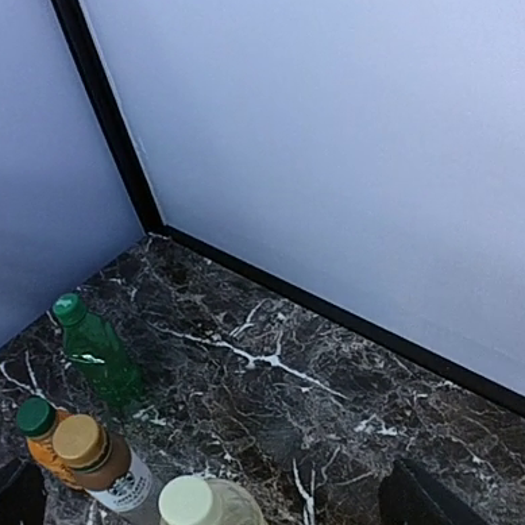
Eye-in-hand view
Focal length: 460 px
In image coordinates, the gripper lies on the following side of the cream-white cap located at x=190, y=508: right.
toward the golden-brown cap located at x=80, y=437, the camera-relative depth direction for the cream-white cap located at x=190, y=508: farther
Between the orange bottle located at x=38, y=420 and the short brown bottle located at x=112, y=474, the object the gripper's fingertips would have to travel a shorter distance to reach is the short brown bottle.
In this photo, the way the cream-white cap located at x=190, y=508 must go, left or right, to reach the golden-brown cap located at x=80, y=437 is left.
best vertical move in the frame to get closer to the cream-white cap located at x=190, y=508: down
